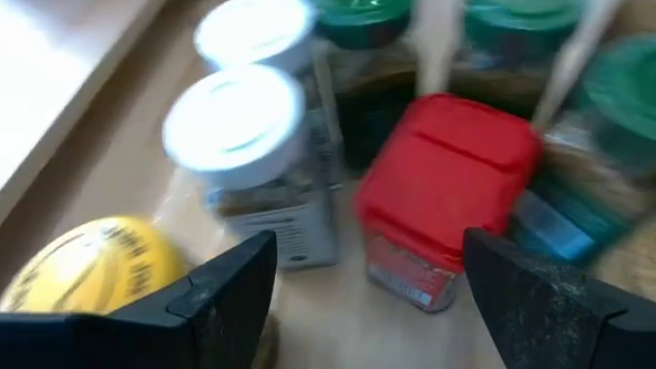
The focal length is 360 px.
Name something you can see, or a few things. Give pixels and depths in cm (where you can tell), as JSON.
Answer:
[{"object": "yellow-lidded jar", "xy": [88, 270]}, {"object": "red tin", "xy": [447, 192], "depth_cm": 12.9}]

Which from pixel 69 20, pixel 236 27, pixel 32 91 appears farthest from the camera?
pixel 69 20

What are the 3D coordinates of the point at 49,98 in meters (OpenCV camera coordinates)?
(-0.188, -0.058, 0.242)

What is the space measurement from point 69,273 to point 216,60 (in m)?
0.085

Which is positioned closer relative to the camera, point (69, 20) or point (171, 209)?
point (171, 209)

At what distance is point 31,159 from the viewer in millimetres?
223

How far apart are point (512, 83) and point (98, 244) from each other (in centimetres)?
15.9

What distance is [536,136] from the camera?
0.447 ft

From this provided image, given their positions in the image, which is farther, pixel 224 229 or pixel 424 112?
pixel 224 229

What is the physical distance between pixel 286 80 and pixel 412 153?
0.055 meters

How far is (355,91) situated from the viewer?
165mm

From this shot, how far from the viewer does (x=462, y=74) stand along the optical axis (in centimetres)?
15.2

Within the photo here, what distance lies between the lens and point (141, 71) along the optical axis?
307 mm

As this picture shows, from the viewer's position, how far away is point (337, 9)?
0.140 metres

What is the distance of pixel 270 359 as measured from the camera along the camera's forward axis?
0.580ft

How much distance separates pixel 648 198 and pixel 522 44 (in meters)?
0.065

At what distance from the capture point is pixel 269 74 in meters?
0.127

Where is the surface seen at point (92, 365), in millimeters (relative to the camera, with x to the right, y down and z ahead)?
(-25, 19, 38)
